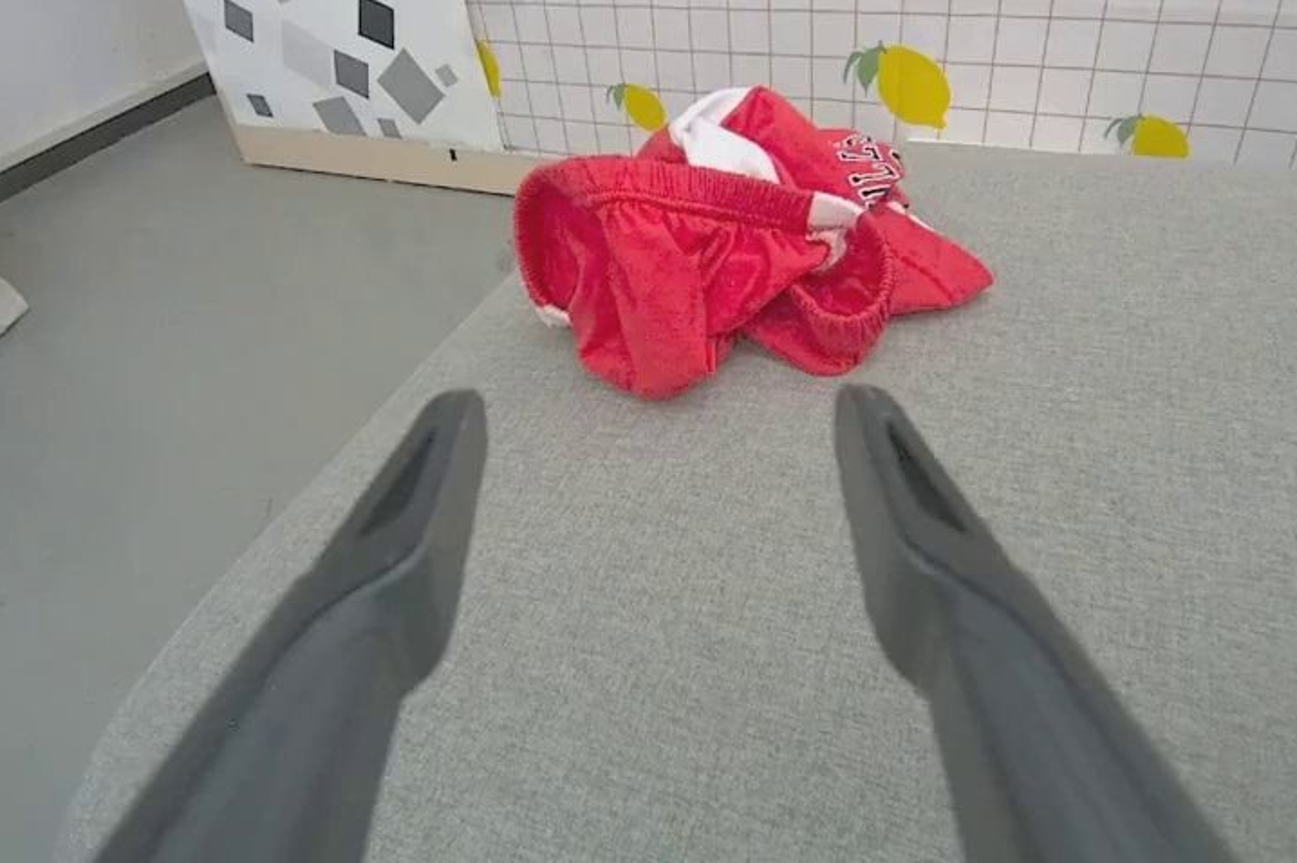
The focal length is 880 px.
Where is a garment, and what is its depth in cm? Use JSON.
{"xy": [714, 239], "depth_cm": 34.0}
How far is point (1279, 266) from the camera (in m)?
0.364
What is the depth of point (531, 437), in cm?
35.5
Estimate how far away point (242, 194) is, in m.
1.539
